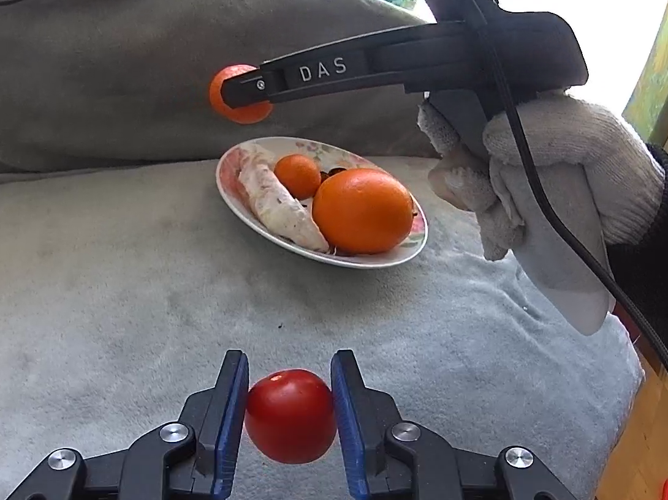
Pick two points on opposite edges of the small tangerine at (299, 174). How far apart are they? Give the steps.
Actual size ≈ 3.7 cm
Edges: (283, 156), (316, 192)
Size in pixels = √((316 - 283)² + (192 - 156)²) = 49 px
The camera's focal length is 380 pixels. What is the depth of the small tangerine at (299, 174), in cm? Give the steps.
Distance from the camera = focal length × actual size / size in pixels = 380 × 3.7 / 49 = 28.7 cm
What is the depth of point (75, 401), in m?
0.155
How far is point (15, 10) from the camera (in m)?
0.157
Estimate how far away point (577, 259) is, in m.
0.138
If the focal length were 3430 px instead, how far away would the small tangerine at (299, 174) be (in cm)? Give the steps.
Distance from the camera = focal length × actual size / size in pixels = 3430 × 3.7 / 49 = 259.0 cm
